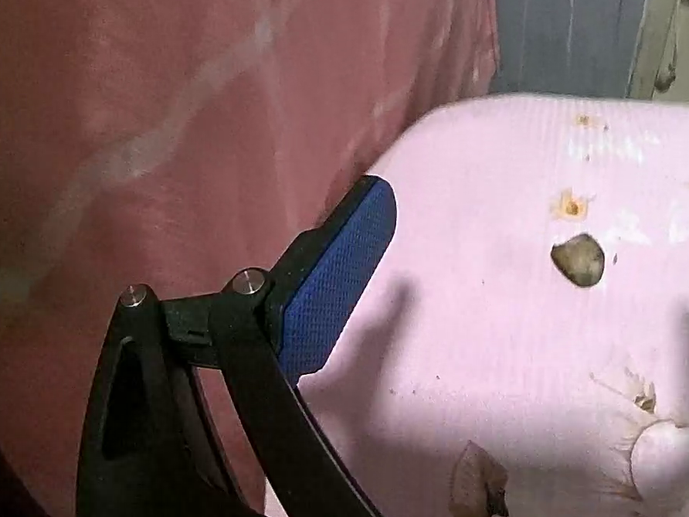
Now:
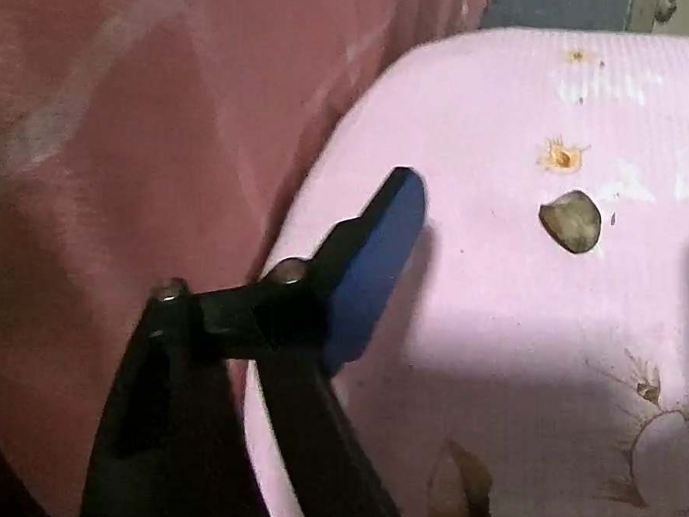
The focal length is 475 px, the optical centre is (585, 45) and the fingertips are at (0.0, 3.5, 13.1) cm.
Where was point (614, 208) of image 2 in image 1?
[616, 249]
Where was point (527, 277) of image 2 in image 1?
[538, 306]
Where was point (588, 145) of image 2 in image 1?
[594, 196]
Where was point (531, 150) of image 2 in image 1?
[543, 199]
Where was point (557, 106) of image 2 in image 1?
[566, 162]
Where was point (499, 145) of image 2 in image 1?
[514, 195]
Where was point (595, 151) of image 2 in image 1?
[599, 201]
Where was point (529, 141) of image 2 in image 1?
[541, 192]
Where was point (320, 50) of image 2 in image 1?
[355, 106]
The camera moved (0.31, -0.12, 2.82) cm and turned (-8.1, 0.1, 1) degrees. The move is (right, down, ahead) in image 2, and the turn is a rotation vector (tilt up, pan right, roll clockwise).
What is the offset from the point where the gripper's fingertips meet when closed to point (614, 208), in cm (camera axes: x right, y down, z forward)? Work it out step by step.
Match in image 1: (616, 249)
Lens distortion: too large to triangulate
Depth: about 15.9 cm
Right of the camera: about 1.0 cm
Down from the camera: about 5.7 cm
Offset = (right, down, depth) - fingertips = (1.0, 5.7, 15.9) - (0.0, 3.5, 13.1) = (1.0, 2.2, 2.8) cm
Would the fingertips close on that exact spot? no
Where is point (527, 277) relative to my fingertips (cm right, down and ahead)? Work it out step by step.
Match in image 1: (538, 306)
Lens distortion: too large to triangulate
Depth: about 13.7 cm
Right of the camera: about -1.8 cm
Down from the camera: about 7.3 cm
Offset = (right, down, depth) - fingertips = (-1.8, 7.3, 13.7) - (0.0, 3.5, 13.1) = (-1.8, 3.8, 0.6) cm
Would the fingertips close on that exact spot? no
